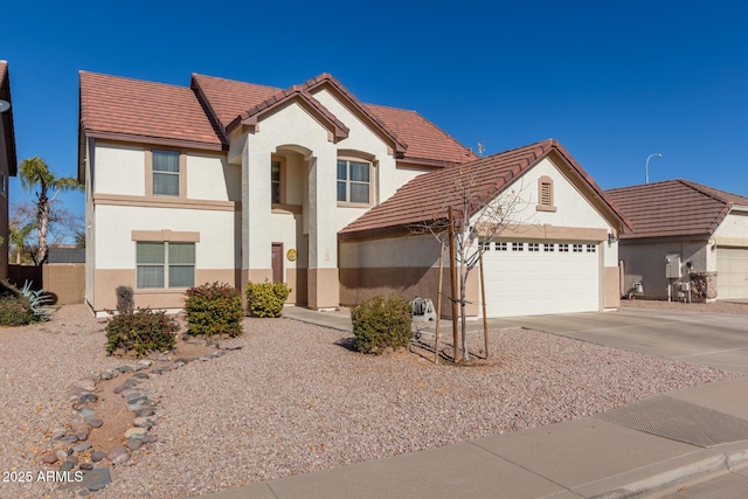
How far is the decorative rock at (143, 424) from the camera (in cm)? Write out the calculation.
Edges: (132, 423), (155, 423)
Actual span ≈ 26.1 cm
Span in the image = 155 − 132 = 23 px
Focal length ≈ 560 px
Distance from the camera = focal length × actual span / span in the image = 560 × 26.1 / 23 = 635.5 cm
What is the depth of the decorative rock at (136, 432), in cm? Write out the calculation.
Edges: (124, 432), (147, 432)
Actual span ≈ 25.1 cm
Span in the image = 147 − 124 = 23 px
Distance from the camera = focal length × actual span / span in the image = 560 × 25.1 / 23 = 611.1 cm
